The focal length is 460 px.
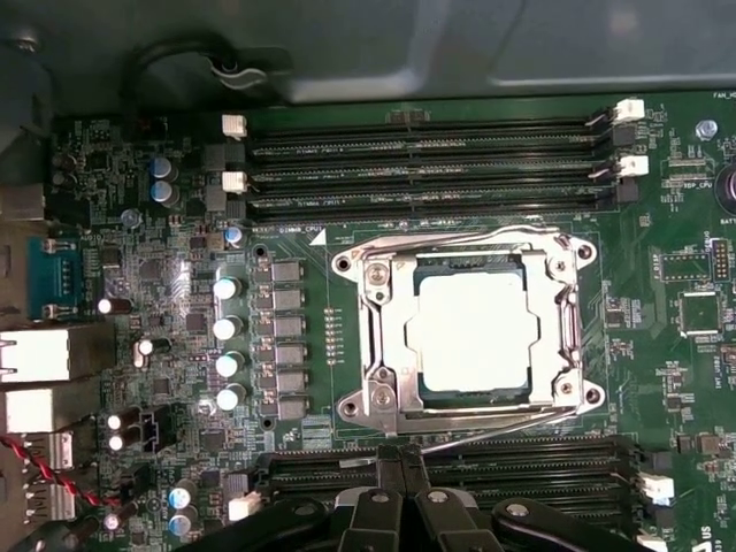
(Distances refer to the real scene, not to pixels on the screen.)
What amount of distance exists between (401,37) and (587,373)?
0.457 ft

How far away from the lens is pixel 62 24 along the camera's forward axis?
0.124m

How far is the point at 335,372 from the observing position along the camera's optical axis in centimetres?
17.6

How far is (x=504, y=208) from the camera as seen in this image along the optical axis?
17.6 cm

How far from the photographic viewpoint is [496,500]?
17.1 cm

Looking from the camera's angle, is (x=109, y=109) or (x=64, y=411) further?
(x=109, y=109)

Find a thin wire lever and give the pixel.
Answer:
(460, 238)

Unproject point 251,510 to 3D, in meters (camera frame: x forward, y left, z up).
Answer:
(0.157, 0.040, -0.079)

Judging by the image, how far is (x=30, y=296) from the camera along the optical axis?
0.164 meters

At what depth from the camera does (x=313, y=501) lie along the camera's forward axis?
0.330 feet

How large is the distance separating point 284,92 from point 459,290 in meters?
0.100

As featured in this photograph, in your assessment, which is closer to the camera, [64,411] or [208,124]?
[64,411]

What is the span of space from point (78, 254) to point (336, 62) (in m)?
0.122

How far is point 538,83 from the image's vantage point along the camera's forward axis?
172 millimetres

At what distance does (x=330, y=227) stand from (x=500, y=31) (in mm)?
87

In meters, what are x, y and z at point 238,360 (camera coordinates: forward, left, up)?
(0.170, 0.048, -0.029)

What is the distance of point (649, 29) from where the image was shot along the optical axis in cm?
14.0

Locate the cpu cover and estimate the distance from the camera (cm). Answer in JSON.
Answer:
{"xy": [385, 334], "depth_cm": 17.1}
